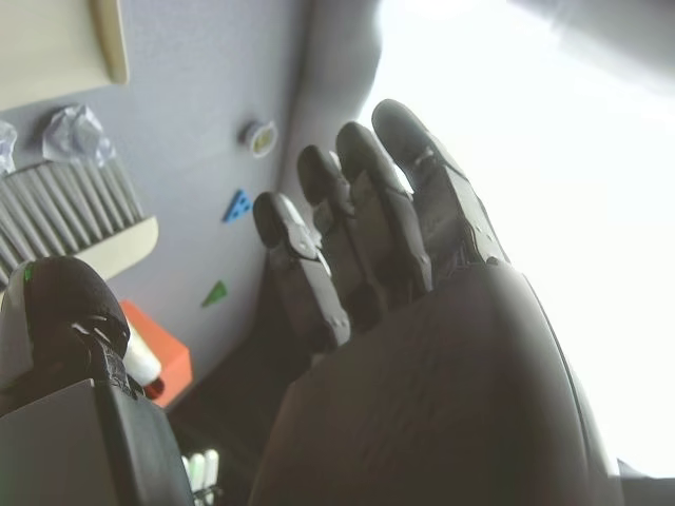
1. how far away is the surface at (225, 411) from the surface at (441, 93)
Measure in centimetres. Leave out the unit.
79.5
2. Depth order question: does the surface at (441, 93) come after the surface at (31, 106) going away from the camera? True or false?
True
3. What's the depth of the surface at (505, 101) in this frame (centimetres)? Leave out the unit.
32.7
